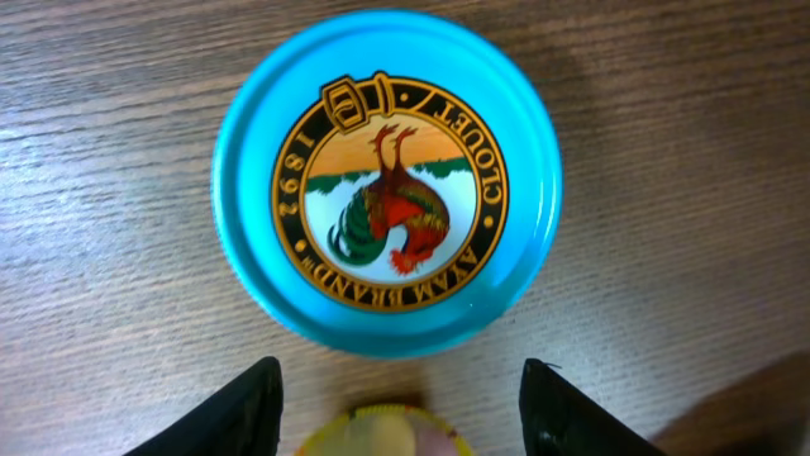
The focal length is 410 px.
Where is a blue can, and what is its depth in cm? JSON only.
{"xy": [386, 176], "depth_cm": 8.4}
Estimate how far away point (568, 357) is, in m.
0.136
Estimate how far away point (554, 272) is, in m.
0.128
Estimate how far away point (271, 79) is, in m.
0.078
